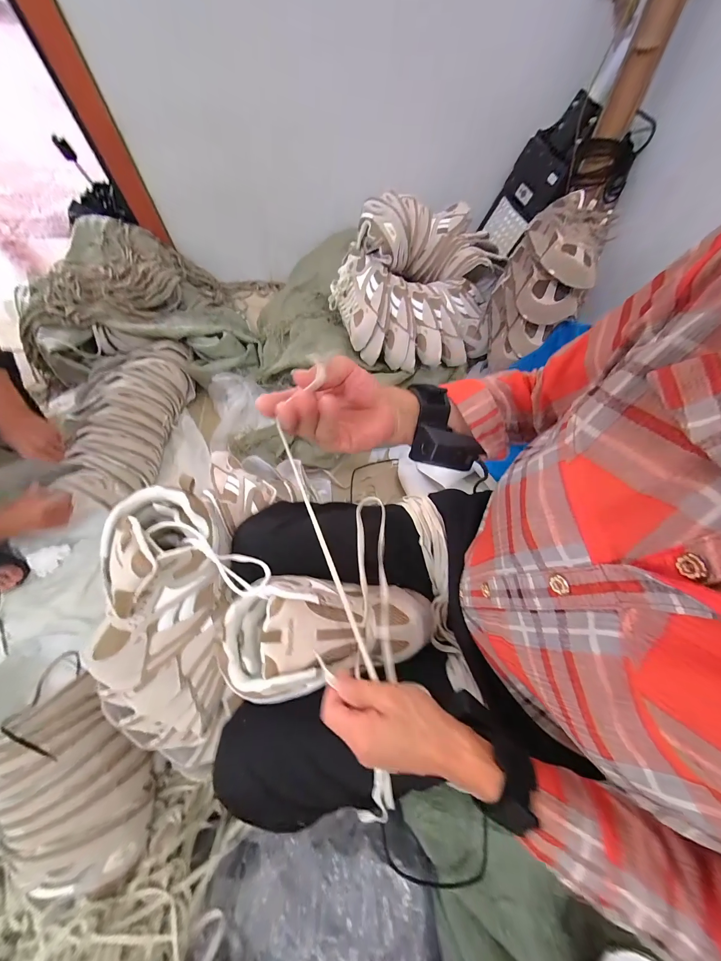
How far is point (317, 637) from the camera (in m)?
0.33
